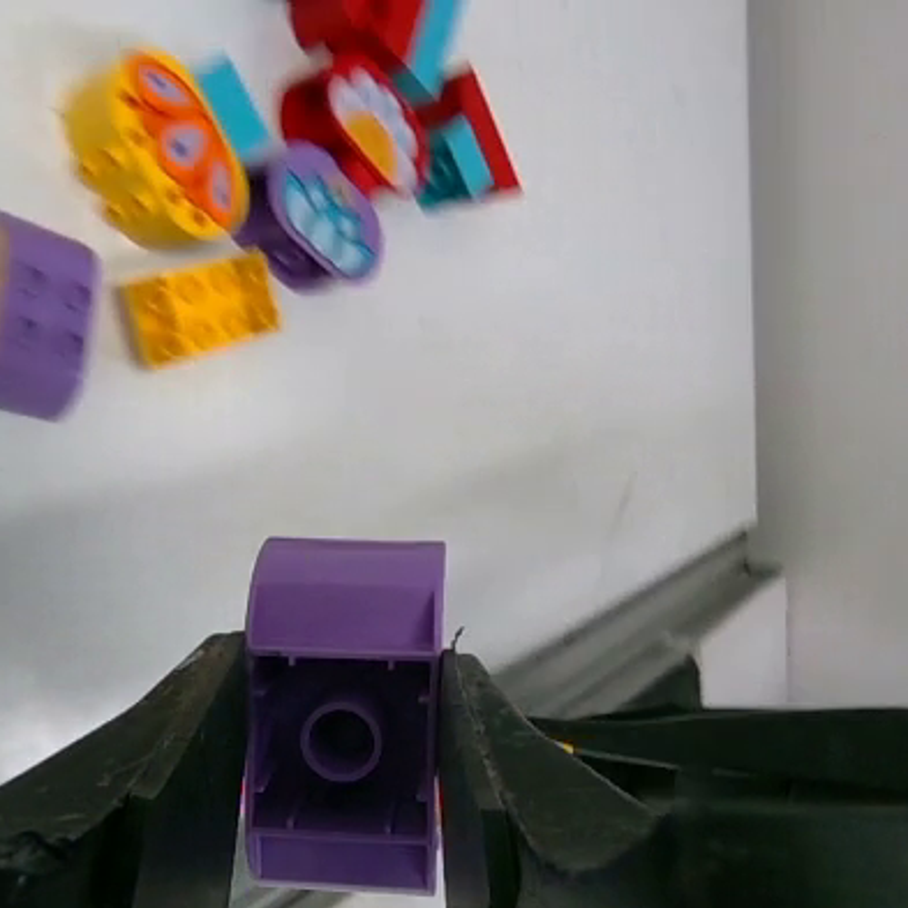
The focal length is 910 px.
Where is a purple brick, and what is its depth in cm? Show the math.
Position in the image: (345, 618)
Opposite edges: (336, 888), (347, 541)
Apparent size = √((347 - 336)² + (888 - 541)²) = 347 px
True size ≈ 5.7 cm
Distance = focal length · true size / apparent size = 910 · 5.7 / 347 = 14.9 cm
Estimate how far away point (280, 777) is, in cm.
15.1
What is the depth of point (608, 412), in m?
0.59
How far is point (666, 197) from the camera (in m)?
0.62
